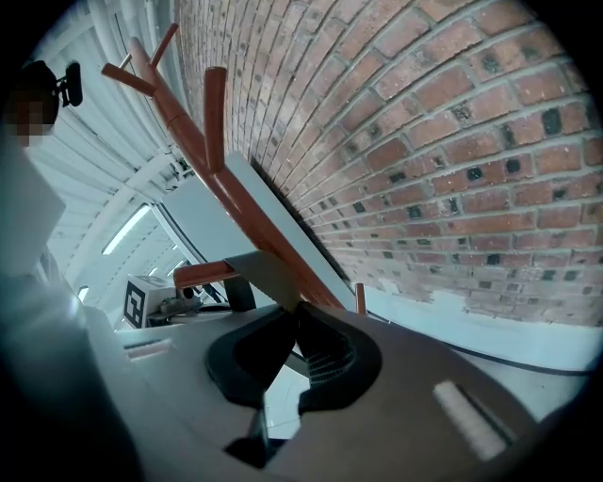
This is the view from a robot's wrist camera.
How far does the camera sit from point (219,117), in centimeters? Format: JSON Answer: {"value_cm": 10.1}
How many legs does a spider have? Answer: A spider has eight legs.
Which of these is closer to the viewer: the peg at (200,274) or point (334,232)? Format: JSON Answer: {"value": "peg at (200,274)"}
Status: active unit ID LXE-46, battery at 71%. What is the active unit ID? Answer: LXE-46
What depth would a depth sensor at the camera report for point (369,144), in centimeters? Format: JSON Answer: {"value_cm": 29.1}
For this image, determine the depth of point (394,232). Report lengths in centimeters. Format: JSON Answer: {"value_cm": 42.3}
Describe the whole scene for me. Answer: A wide-angle view shows a black gripper in front of a reddish-brown wooden post with several short pegs sticking out, like a coat stand. A brick wall, white at its base, fills the right side, and a white corrugated ceiling with bright lights is on the left. A person is partly visible at the left edge, and a white box with a black-and-white marker sits in the background.
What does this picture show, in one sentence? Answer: It shows a black gripper close to a reddish-brown wooden stand with pegs, beside a brick wall in a room with a white ceiling.
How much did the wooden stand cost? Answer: I can't tell from the photo.
